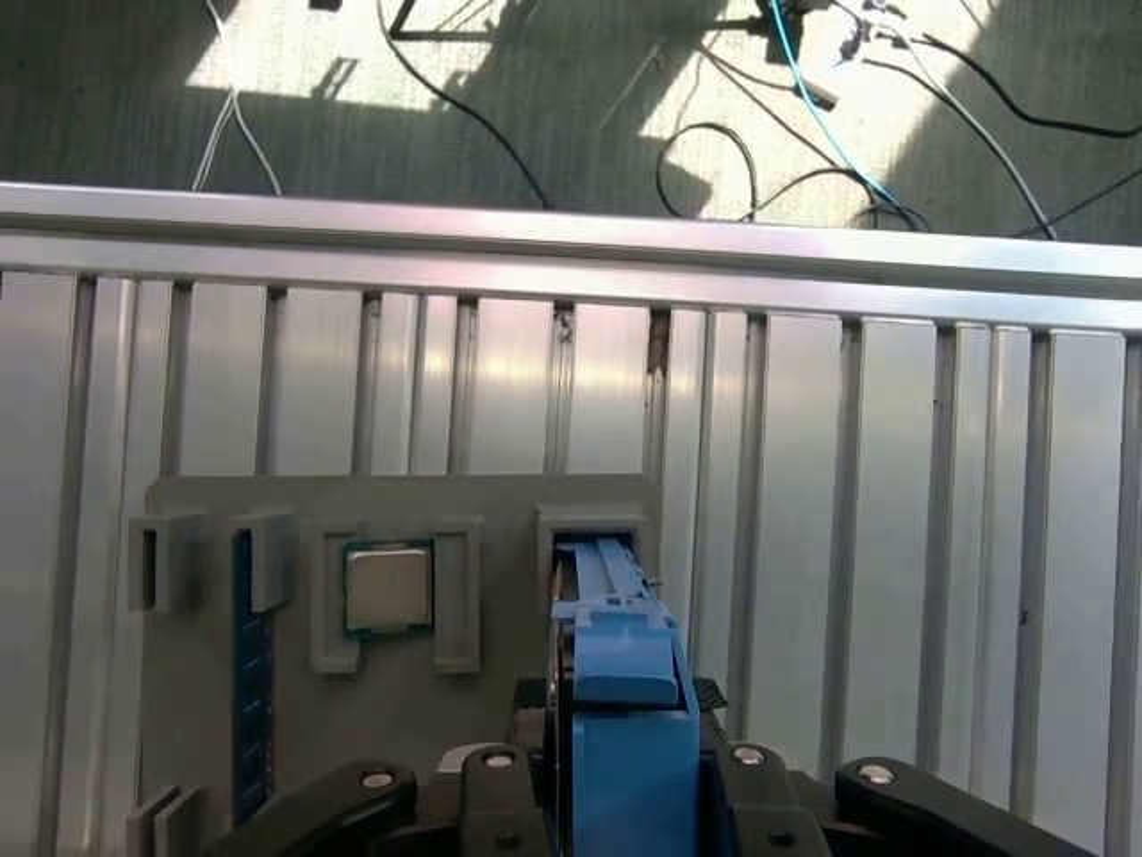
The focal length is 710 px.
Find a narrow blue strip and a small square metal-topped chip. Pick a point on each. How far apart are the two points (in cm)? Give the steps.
Narrow blue strip: at (241, 679), depth ≈ 25.7 cm
Small square metal-topped chip: at (389, 590), depth ≈ 27.2 cm
Difference in the image plane ≈ 5.9 cm
Depth difference = 27.2 - 25.7 = 1.5 cm
Total distance = √(difference in the image plane² + depth difference²) = √(5.9² + 1.5²) = 6.1 cm
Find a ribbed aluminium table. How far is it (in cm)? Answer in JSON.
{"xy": [893, 590], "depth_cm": 29.2}
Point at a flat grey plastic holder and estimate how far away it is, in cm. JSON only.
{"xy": [463, 502], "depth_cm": 28.2}
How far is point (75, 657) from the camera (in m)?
0.29
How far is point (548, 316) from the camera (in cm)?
29.5
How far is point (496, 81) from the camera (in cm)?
113.8
